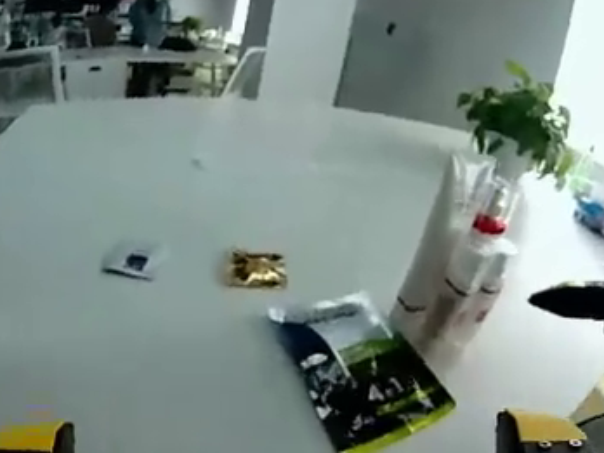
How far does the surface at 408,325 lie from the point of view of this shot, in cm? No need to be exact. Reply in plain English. The range from the camera to the surface at 408,325 is 34 cm.
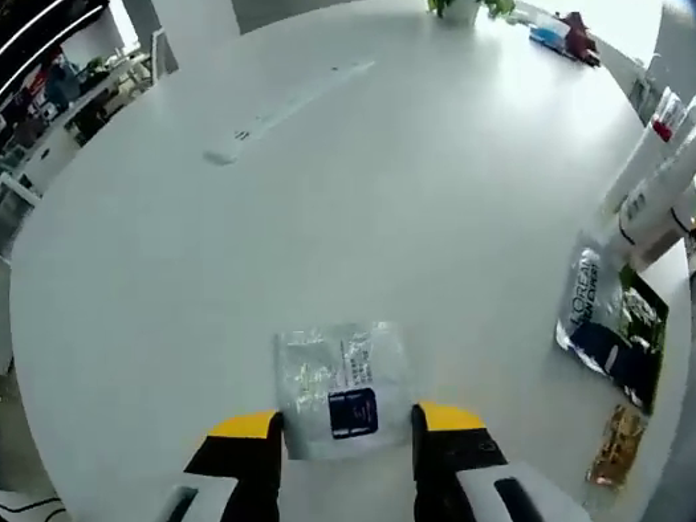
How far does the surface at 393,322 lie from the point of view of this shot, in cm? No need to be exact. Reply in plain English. The range from the camera to the surface at 393,322 is 17 cm.
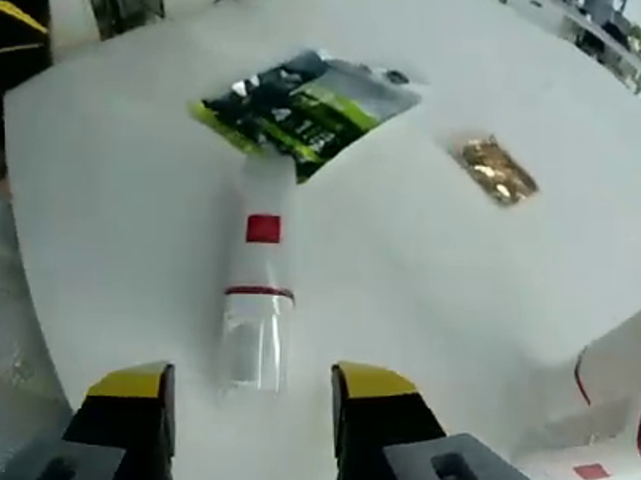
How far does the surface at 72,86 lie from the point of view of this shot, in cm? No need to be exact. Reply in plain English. The range from the camera to the surface at 72,86 is 26 cm.
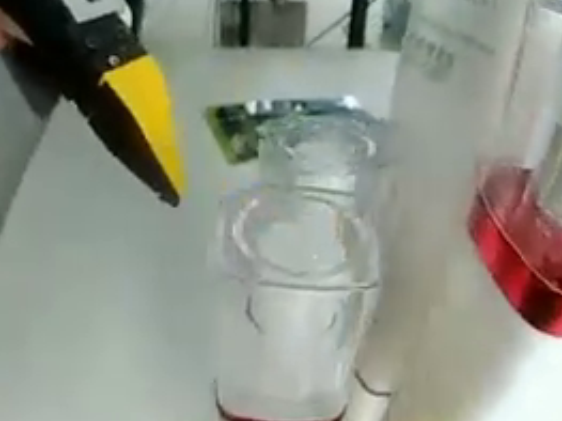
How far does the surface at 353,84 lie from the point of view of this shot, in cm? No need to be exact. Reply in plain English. The range from the camera to the surface at 353,84 is 54 cm.
